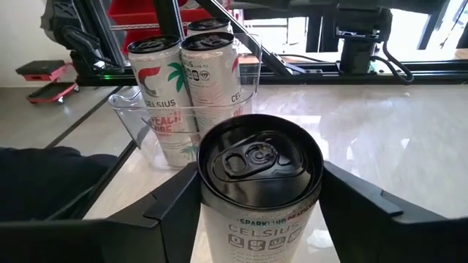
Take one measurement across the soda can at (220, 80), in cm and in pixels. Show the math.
Physical size: about 5.3 cm
Edges: (188, 87), (239, 76)
Apparent size = sqrt((239 - 188)^2 + (87 - 76)^2) = 52 px
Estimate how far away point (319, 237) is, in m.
0.235
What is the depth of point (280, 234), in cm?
9.3
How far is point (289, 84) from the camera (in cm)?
48.7
